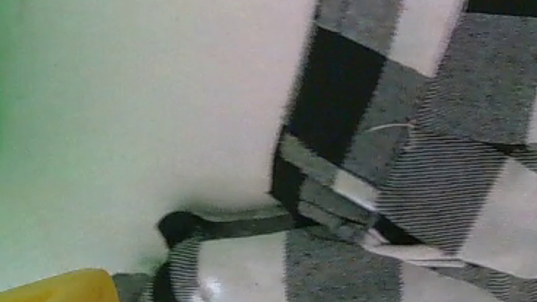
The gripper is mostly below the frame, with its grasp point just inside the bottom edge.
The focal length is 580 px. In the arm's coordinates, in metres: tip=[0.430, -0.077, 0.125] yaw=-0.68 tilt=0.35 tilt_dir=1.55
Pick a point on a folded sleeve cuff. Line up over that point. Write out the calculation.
Folded sleeve cuff: pixel (451, 101)
Where the gripper would land: (405, 146)
Gap right in the picture: about 0.014 m
Gap up in the picture: about 0.015 m
Picture right, in the arm's axes = (cos(yaw), sin(yaw)) = (cos(-0.68), sin(-0.68)) = (0.778, -0.629)
Picture up, in the arm's axes = (-sin(yaw), cos(yaw)) = (0.629, 0.778)
Move = gap right * picture right + gap up * picture up = 0.014 * (0.778, -0.629) + 0.015 * (0.629, 0.778) = (0.020, 0.003) m
Goal = tip + move = (0.430, -0.077) + (0.020, 0.003) = (0.450, -0.074) m
Length of the move = sqrt(0.020^2 + 0.003^2) = 0.02022 m
Lined up to begin with (within 0.02 m)? 0.02022 >= 0.02, so no
